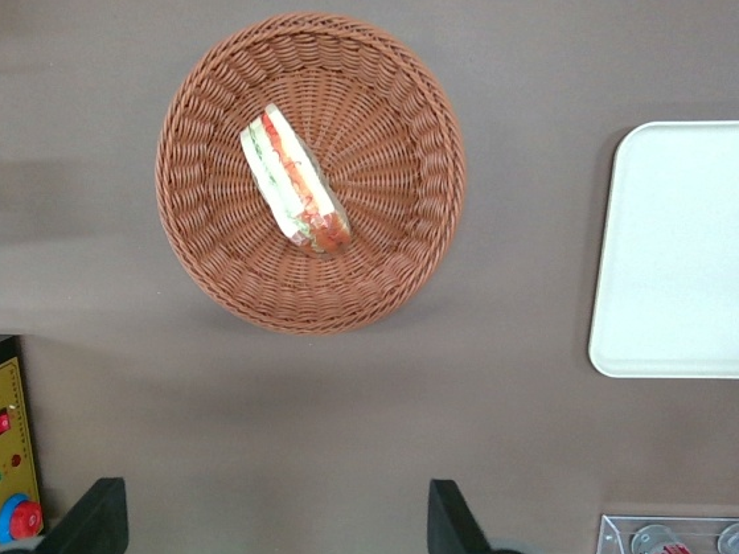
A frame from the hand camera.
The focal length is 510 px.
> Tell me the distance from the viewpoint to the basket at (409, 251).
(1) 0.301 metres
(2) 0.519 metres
2
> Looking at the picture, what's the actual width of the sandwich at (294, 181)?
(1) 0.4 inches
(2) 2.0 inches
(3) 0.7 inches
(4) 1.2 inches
2
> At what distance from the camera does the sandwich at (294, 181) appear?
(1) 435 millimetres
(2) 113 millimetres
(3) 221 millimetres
1
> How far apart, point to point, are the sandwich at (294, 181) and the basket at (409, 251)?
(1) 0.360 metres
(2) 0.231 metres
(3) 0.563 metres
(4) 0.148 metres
4
